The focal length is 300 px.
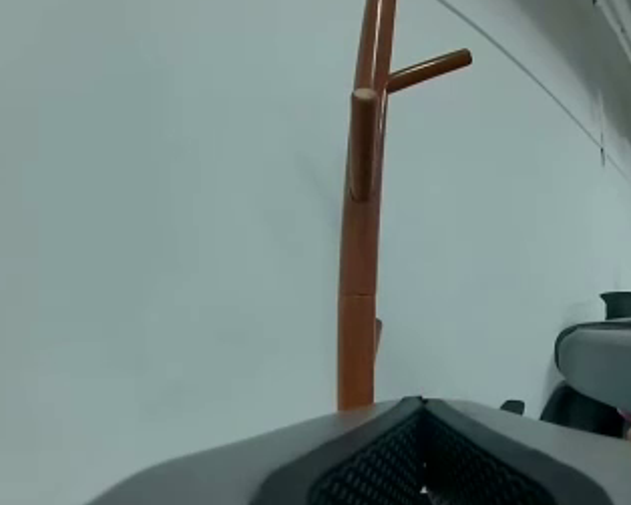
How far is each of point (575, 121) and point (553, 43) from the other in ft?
1.532

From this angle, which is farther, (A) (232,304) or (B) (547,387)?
(B) (547,387)

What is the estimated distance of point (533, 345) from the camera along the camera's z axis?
912mm

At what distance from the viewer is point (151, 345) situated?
499 mm

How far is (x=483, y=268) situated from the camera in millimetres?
799

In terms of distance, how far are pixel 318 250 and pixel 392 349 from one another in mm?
290

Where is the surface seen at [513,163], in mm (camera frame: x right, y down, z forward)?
(668, -323, 877)

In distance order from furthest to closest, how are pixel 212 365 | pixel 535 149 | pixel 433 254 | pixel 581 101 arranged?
pixel 581 101, pixel 535 149, pixel 433 254, pixel 212 365

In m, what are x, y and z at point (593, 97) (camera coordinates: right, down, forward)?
(1.748, -1.090, 1.309)

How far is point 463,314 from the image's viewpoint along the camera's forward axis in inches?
29.99

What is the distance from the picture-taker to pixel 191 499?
5.5cm

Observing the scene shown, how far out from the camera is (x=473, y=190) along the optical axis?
78.6 centimetres

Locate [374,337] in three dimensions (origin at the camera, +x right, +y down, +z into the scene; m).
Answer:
(0.046, 0.069, 0.240)

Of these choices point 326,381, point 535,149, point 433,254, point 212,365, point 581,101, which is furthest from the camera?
point 581,101

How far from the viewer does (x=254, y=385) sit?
558 mm

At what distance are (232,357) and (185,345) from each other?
0.081 metres

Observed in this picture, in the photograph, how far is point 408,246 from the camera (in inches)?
27.36

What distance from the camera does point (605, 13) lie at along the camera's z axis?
0.833 m

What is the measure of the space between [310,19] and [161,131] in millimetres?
398

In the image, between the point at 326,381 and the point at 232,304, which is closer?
the point at 232,304

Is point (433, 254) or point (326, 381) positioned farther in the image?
point (433, 254)

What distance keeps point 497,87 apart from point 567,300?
39.06 inches

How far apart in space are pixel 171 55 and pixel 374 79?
1.511ft
